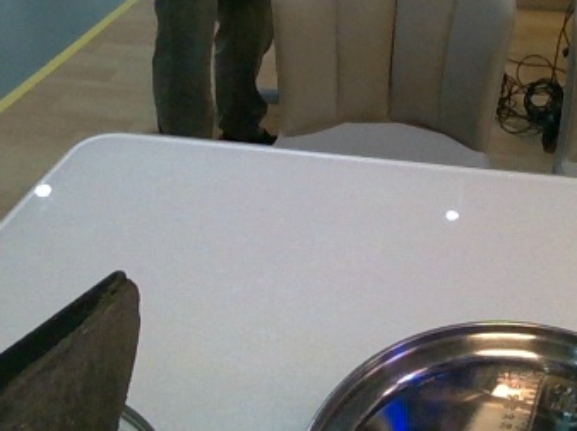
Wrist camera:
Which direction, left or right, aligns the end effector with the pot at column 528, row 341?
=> Right
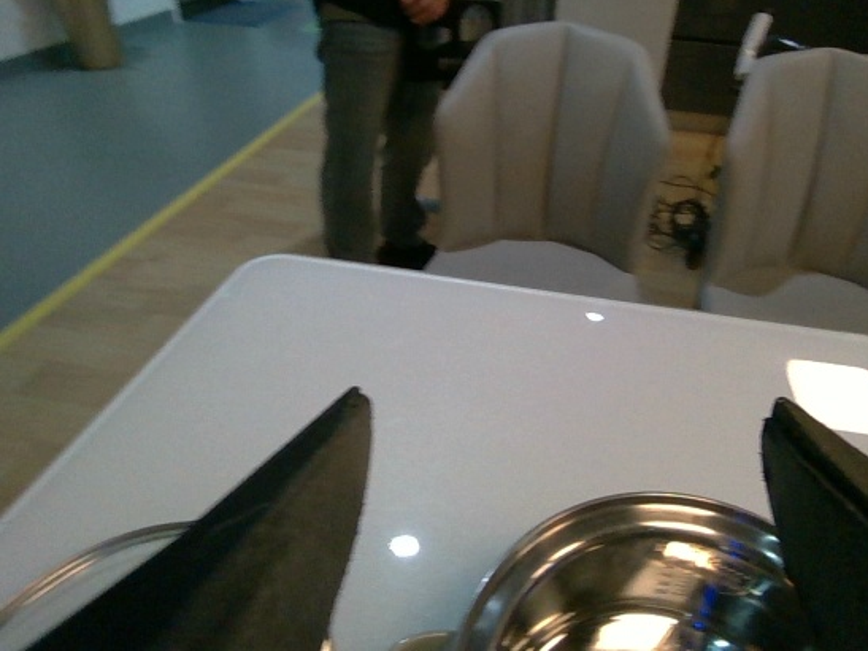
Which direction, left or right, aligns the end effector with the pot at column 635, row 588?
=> Right
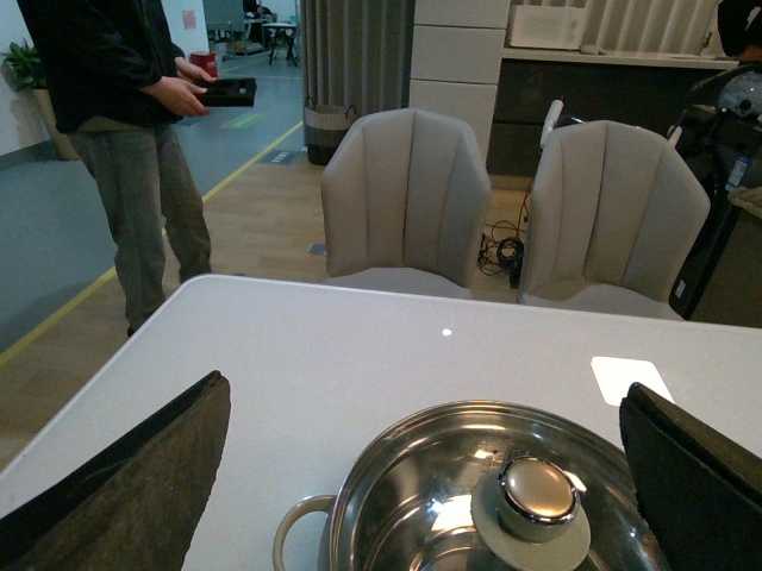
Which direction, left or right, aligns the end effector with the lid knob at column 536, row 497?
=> Right
